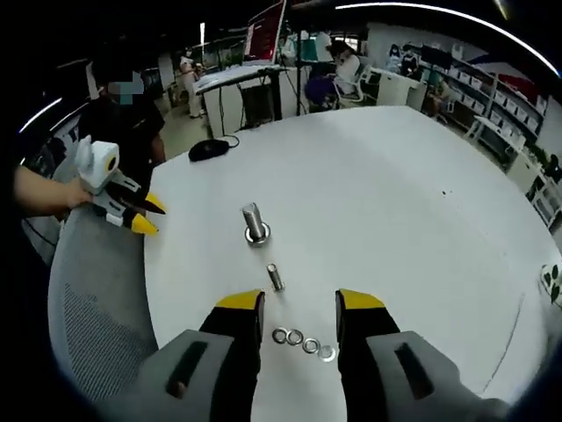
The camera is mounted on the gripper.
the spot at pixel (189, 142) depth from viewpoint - 228.3 cm.
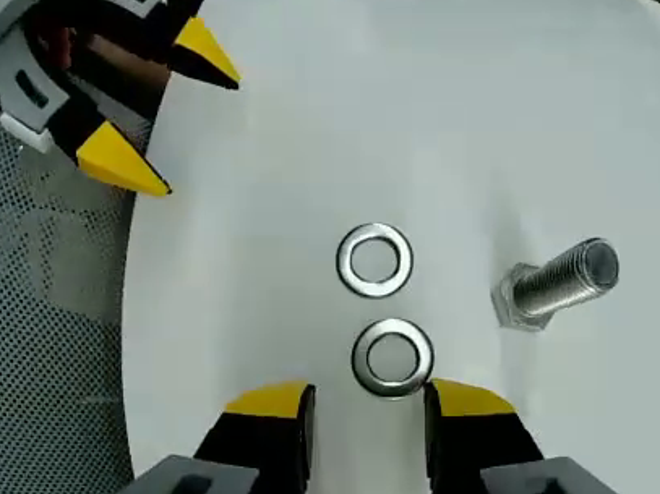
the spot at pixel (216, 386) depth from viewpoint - 15.0 cm.
